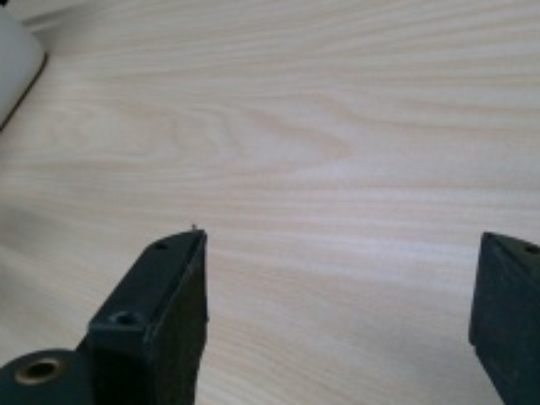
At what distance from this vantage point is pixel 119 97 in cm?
34.6

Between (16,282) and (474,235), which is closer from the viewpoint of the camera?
(474,235)

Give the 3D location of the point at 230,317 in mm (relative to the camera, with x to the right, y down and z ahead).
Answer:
(-14, 42, 193)

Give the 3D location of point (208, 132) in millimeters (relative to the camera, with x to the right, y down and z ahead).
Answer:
(-30, -34, 265)

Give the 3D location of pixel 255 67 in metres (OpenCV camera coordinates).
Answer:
(-0.007, -0.067, 0.272)

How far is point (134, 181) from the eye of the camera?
0.923ft

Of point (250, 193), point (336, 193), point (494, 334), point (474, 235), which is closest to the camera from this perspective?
point (494, 334)

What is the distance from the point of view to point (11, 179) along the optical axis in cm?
38.2

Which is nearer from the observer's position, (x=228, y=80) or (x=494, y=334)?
(x=494, y=334)

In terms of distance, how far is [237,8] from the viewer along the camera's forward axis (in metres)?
0.315

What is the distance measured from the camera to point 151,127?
0.301m

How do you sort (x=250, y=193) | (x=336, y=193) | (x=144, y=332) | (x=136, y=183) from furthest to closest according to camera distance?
(x=136, y=183) > (x=250, y=193) > (x=336, y=193) > (x=144, y=332)

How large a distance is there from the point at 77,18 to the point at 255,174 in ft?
1.096

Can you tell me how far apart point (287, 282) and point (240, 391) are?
39 millimetres

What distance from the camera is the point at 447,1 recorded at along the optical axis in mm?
215

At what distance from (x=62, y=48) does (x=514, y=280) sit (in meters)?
0.459

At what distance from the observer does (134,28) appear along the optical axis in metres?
0.393

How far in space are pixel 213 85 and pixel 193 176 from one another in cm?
5.9

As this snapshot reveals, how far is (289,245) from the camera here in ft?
0.638

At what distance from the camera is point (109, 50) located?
398 millimetres

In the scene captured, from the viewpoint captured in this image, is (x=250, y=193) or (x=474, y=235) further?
(x=250, y=193)

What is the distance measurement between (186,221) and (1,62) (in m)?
0.282

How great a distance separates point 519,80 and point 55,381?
16.5cm
